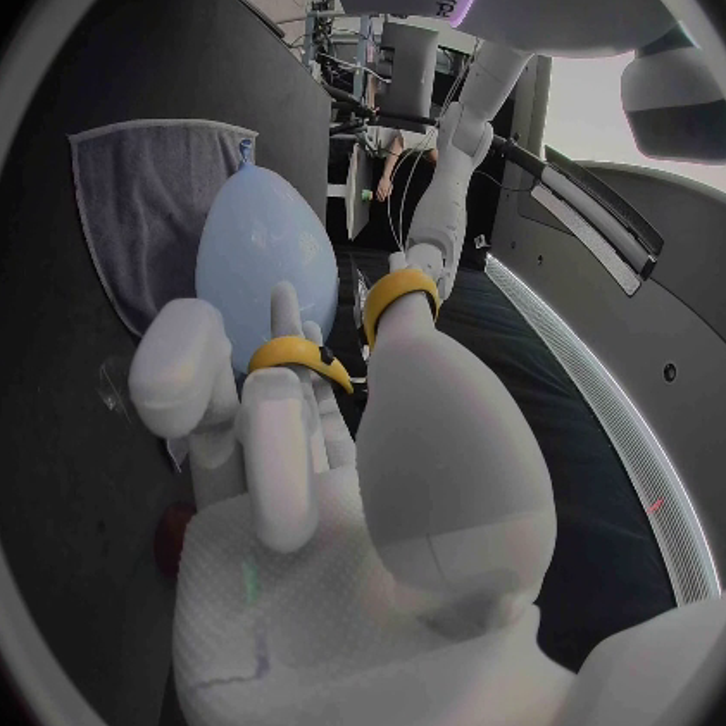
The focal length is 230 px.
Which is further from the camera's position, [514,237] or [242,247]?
[514,237]

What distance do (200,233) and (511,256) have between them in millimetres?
2820

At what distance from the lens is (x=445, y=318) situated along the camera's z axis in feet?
5.51

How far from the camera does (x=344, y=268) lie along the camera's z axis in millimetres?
2266

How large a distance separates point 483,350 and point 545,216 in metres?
1.36

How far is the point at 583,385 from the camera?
1153 millimetres

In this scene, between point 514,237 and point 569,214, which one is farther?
point 514,237

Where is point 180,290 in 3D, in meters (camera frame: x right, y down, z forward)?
(-0.206, -0.064, 0.211)

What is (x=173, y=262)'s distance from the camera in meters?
0.20

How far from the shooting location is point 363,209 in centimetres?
211.4

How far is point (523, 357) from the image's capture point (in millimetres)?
1424

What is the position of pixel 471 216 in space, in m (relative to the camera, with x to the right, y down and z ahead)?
(1.409, -1.541, 2.609)

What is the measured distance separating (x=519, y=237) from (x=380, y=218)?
172.0 centimetres

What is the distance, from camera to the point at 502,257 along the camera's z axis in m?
2.35

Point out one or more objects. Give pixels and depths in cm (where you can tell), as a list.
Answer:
- balloon (261, 262): 19.3 cm
- yellow handles (304, 357)

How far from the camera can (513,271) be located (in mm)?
2135

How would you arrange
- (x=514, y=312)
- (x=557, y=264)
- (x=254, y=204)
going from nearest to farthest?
1. (x=254, y=204)
2. (x=557, y=264)
3. (x=514, y=312)

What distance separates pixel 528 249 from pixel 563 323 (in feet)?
2.72
